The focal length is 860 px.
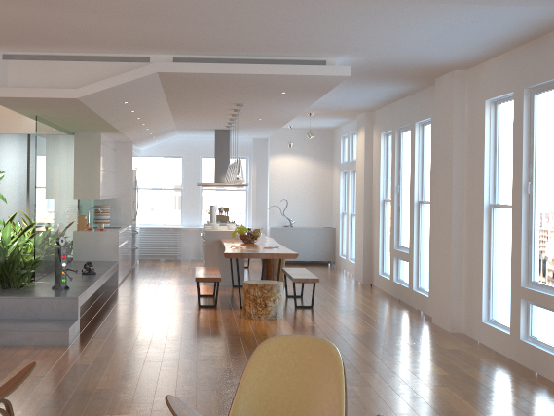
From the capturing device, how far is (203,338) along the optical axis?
8.36m

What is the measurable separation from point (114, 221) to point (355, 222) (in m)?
4.26

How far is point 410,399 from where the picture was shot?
605cm

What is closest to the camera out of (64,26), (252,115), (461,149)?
(64,26)

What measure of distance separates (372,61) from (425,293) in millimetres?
3420

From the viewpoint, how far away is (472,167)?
28.6ft

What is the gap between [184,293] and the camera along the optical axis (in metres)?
12.0

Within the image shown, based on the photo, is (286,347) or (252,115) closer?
(286,347)

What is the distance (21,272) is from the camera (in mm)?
8870

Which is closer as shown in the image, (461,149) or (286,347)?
(286,347)

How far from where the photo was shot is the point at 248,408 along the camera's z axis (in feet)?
13.2

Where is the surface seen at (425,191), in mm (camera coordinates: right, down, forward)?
(1865, -209, 10926)

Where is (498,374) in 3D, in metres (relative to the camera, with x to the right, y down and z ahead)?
(1.75, 1.32, 6.97)

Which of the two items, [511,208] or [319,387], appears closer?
[319,387]

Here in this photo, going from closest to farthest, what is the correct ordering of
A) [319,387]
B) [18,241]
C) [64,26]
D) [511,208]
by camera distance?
1. [319,387]
2. [64,26]
3. [511,208]
4. [18,241]

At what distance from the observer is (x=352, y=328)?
9151 mm

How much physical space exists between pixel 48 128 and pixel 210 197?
772 cm

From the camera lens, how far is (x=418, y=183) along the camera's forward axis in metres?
11.0

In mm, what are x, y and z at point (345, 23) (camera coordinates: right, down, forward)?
(514, -1392, 6537)

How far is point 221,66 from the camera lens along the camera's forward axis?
7986 mm

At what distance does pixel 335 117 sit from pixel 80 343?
7803 millimetres

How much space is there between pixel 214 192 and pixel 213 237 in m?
5.02

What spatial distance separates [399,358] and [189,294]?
15.9ft
